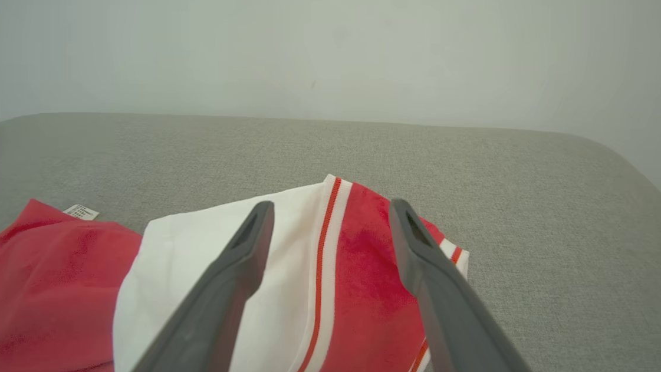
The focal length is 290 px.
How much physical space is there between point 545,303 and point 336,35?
1.648ft

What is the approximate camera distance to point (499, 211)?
0.28 metres

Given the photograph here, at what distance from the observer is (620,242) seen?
0.25 m

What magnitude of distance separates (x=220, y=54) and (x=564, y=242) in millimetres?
616

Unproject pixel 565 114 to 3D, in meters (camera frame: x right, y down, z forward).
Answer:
(0.454, -0.139, 0.537)

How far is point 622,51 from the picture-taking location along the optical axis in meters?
0.46

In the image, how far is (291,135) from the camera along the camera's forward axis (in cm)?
40.8

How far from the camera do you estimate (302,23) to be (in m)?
0.52

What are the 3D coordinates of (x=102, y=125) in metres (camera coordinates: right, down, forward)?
(-0.345, -0.092, 0.446)

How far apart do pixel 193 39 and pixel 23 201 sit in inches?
15.63

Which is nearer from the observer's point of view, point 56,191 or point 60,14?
point 56,191

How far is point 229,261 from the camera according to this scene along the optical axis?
81 mm

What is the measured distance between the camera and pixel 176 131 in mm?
418

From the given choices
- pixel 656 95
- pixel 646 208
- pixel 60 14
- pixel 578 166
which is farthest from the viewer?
pixel 60 14

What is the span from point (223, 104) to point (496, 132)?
0.53 metres

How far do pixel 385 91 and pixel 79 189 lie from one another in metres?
0.49

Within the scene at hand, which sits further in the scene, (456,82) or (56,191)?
(456,82)

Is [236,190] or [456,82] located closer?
[236,190]

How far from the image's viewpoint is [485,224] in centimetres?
26.6

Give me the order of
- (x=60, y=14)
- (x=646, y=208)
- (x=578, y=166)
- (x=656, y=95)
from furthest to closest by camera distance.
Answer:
(x=60, y=14), (x=656, y=95), (x=578, y=166), (x=646, y=208)

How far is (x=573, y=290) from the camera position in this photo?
213mm

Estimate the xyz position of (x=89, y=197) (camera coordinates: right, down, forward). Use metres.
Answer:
(-0.253, 0.012, 0.306)

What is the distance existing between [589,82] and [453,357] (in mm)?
663
